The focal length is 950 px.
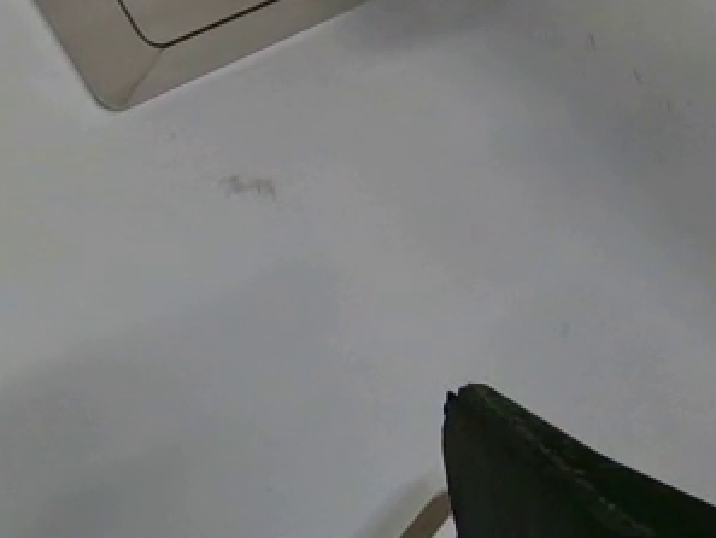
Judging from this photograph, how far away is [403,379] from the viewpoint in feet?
1.483

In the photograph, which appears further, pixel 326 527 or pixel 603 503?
pixel 326 527

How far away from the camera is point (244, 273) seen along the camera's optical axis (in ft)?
1.389

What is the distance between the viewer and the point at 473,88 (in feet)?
1.744

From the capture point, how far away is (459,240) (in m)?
0.495

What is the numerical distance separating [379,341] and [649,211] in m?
0.210

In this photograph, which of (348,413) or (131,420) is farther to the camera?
(348,413)

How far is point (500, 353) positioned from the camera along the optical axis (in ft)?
1.596

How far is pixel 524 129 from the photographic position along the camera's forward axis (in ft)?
1.778

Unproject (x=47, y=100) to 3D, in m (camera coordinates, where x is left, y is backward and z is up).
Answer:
(0.135, -0.397, 0.073)

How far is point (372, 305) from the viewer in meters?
0.454

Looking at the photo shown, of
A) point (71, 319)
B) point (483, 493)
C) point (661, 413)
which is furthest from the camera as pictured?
point (661, 413)

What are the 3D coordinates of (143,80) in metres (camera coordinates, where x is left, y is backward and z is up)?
(0.090, -0.388, 0.078)

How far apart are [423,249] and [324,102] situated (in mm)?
88

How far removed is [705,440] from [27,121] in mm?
394

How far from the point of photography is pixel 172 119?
428 mm

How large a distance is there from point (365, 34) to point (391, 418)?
0.201 metres

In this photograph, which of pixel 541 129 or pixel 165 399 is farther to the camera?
pixel 541 129

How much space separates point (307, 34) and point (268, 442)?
0.208 metres

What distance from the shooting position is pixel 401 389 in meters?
0.450

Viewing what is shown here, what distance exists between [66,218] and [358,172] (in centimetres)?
15.1

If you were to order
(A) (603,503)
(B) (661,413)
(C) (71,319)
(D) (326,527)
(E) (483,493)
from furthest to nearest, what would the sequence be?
(B) (661,413), (D) (326,527), (C) (71,319), (E) (483,493), (A) (603,503)

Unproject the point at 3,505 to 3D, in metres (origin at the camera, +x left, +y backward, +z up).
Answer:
(0.133, -0.340, -0.089)
